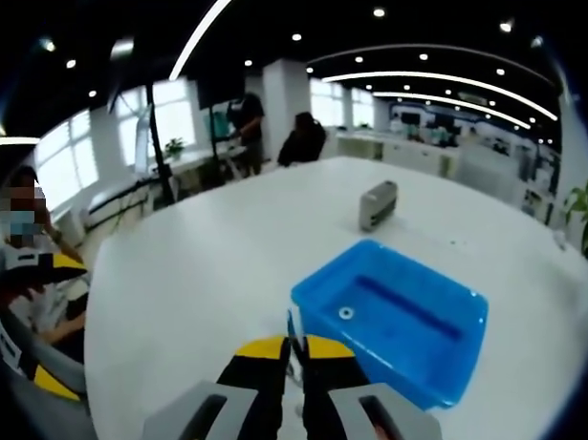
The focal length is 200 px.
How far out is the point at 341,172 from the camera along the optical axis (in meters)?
0.750

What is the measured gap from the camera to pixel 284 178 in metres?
0.711

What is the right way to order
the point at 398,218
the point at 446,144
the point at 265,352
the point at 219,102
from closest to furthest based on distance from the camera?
1. the point at 265,352
2. the point at 398,218
3. the point at 219,102
4. the point at 446,144

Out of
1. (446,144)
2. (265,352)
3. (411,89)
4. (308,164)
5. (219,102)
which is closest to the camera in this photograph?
(265,352)

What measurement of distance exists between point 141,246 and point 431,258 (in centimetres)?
57.2

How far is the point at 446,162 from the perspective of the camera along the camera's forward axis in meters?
2.010

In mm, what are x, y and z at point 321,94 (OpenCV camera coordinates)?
(706, -3242, 4469)

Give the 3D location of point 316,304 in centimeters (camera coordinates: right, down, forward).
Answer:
(2.4, 8.9, 19.9)

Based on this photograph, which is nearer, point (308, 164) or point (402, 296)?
point (402, 296)

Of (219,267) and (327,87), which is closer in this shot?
(219,267)

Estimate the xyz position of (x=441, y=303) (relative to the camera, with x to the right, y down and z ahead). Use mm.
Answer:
(160, 86, 163)

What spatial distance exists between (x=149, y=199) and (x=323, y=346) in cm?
202.8

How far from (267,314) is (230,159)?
2151 millimetres

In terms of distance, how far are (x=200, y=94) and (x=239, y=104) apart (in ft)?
2.076

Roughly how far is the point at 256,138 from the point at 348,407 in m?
2.546

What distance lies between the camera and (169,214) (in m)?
0.510

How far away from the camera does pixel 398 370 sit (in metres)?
0.096

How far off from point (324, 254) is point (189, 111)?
14.034 ft

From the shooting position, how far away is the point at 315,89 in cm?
430.0

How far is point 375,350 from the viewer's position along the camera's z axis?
15.1 cm

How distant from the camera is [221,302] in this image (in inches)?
8.83

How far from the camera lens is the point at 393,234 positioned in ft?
1.107
